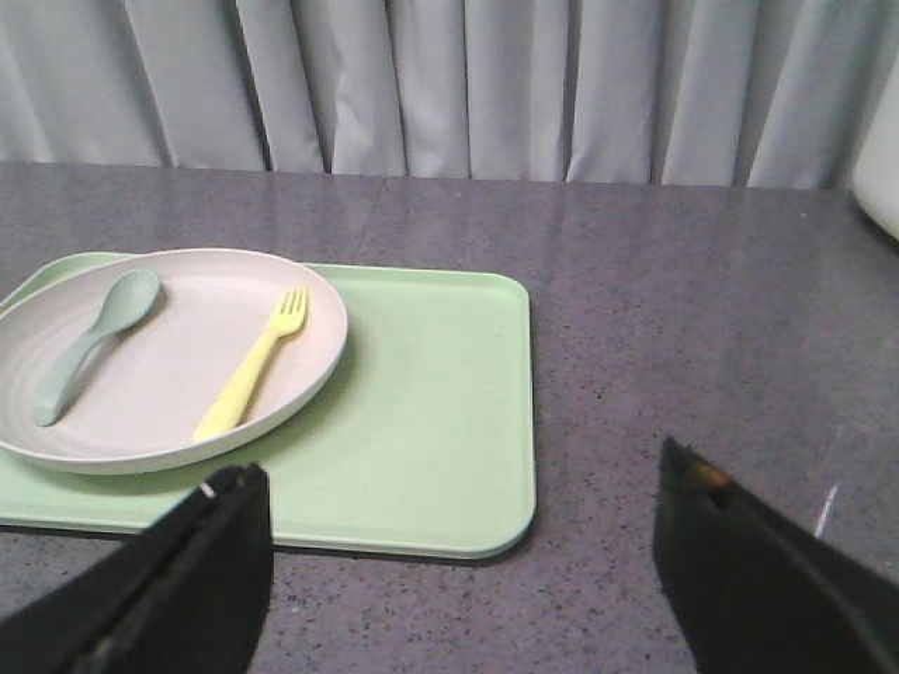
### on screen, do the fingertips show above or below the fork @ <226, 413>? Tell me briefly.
The fingertips appear below the fork @ <226, 413> in the photo.

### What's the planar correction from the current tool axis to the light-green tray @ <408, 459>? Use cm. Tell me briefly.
Go 2.5 cm to the left and 13.7 cm down.

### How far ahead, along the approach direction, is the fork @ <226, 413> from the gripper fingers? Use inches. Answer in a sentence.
Along the gripper's pointing direction, the fork @ <226, 413> lies ahead of the fingertips by 10.1 in.

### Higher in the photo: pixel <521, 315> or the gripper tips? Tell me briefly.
Pixel <521, 315> is higher in the photo.

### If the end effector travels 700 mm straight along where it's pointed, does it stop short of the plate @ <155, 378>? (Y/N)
N.

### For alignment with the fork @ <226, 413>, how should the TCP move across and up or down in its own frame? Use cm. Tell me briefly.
It's 13.1 cm to the left and 12.0 cm down.

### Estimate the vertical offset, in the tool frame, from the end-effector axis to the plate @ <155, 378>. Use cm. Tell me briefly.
Move the gripper 12.0 cm down.

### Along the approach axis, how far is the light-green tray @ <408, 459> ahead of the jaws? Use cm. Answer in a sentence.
The remaining forward travel before the fingers are even with the light-green tray @ <408, 459> is 23.6 cm.

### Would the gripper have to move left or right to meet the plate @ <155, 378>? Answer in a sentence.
From the hand's current position, the plate @ <155, 378> is to the left.

